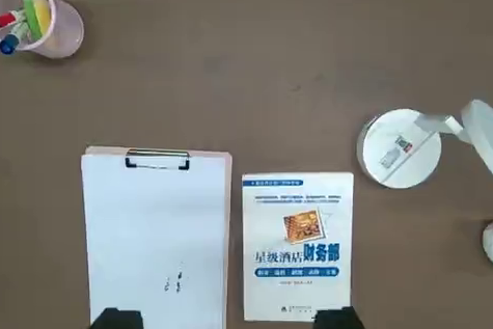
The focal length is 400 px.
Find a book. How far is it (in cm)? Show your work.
Position in the image: (298, 214)
Edges: (298, 173), (298, 320)
Span in the image = 320 - 173 = 147 px
Physical span: about 24.2 cm
Distance from the camera = focal length * physical span / span in the image = 400 * 24.2 / 147 = 65.9 cm
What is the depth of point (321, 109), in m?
0.610
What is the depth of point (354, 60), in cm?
59.8
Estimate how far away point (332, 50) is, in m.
0.595
